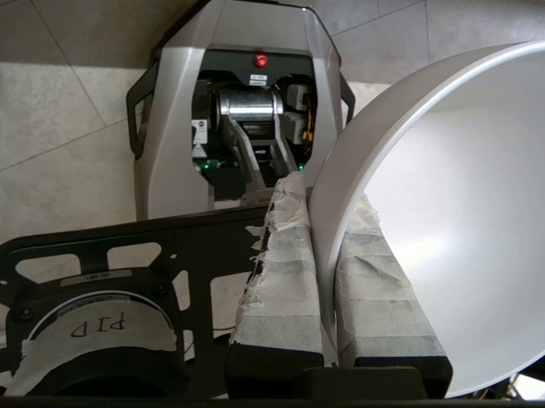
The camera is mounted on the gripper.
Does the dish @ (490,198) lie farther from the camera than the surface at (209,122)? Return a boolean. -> False
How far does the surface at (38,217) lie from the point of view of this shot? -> About 1.041 metres
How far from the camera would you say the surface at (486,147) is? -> About 0.124 metres
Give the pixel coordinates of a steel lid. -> Not found
